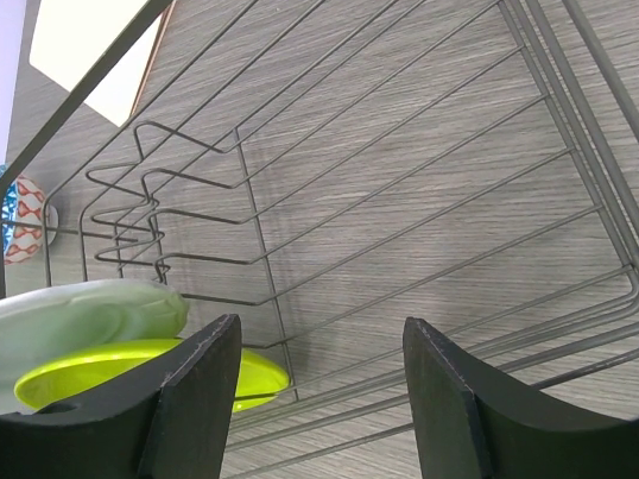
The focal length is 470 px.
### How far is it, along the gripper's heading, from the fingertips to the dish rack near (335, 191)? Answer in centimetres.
About 16.1 cm.

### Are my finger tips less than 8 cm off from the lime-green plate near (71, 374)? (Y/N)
N

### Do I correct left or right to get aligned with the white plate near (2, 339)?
I'm going with left.

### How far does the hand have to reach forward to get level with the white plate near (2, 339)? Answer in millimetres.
Looks like 31 mm.

